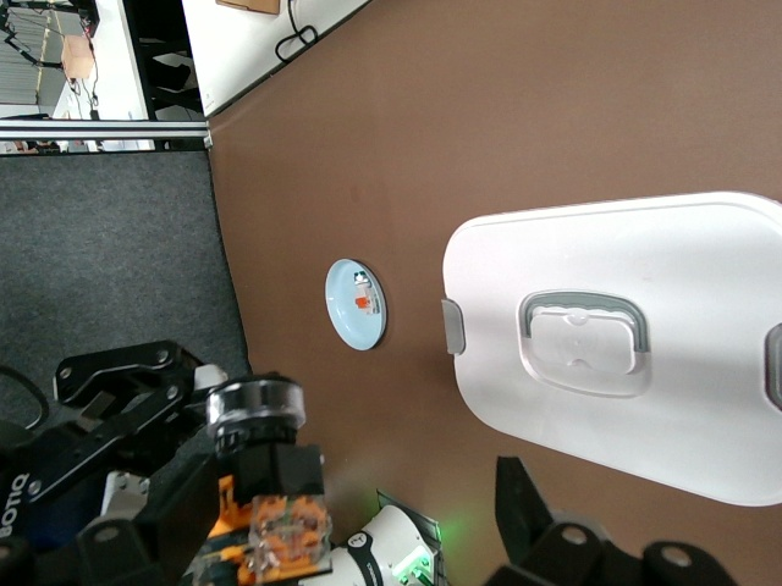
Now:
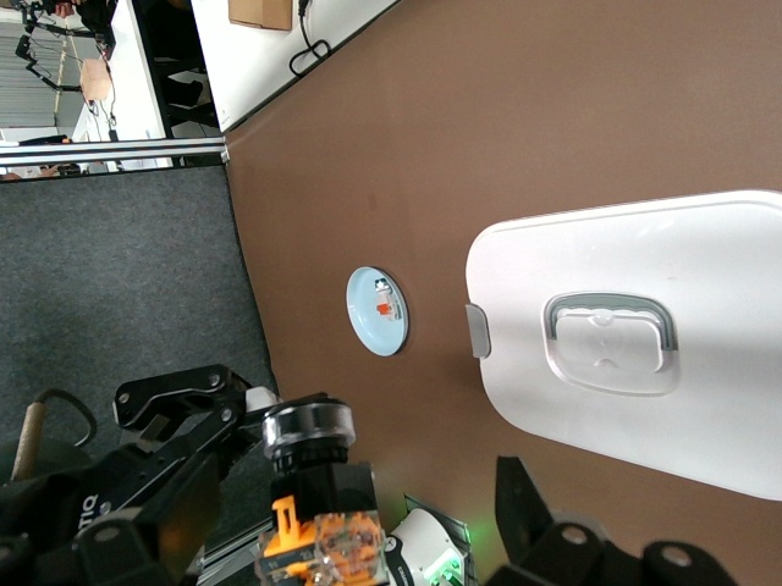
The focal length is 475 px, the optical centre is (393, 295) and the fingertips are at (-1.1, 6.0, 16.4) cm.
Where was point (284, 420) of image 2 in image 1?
[228, 397]
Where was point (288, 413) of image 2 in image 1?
[234, 389]
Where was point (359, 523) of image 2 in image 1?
[303, 507]
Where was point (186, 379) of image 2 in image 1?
[133, 354]
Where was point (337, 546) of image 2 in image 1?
[276, 529]
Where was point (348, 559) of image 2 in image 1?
[287, 544]
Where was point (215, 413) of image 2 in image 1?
[161, 390]
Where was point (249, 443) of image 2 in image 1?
[198, 424]
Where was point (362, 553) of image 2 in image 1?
[304, 538]
